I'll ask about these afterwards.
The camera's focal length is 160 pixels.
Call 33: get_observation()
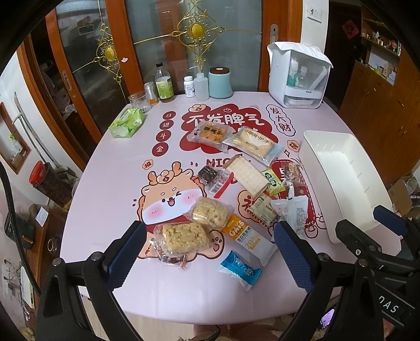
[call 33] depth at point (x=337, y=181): 0.389 metres
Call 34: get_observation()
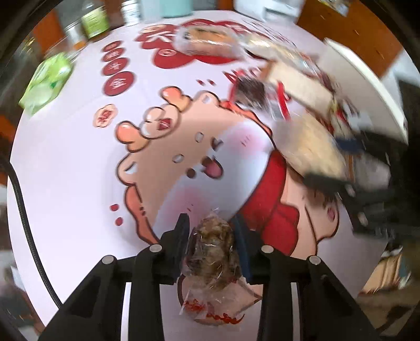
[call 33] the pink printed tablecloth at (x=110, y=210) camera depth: 0.386 metres
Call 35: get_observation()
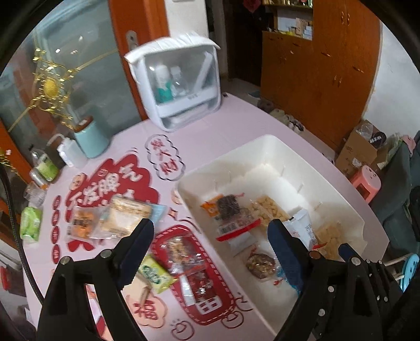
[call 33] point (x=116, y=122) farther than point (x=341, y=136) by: 0.134 metres
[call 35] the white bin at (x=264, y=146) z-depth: 0.364 metres
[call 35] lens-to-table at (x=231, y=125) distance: 0.528 metres
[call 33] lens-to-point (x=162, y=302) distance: 0.251 metres
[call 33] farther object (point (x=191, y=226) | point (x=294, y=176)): point (x=294, y=176)
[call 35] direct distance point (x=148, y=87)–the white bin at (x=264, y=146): 0.353 metres
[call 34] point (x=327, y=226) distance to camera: 0.149 metres
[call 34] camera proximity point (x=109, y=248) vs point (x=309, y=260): point (x=309, y=260)
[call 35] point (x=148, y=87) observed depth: 0.383 metres
